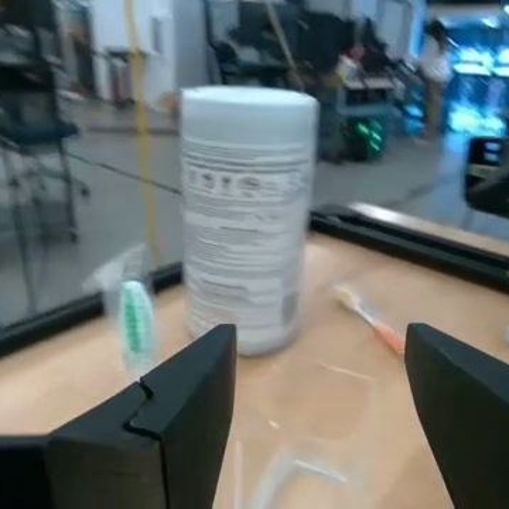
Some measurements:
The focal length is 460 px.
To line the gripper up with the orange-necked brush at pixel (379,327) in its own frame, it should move 8.9 cm to the right and 16.0 cm down.
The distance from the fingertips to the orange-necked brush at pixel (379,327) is 35.3 cm.
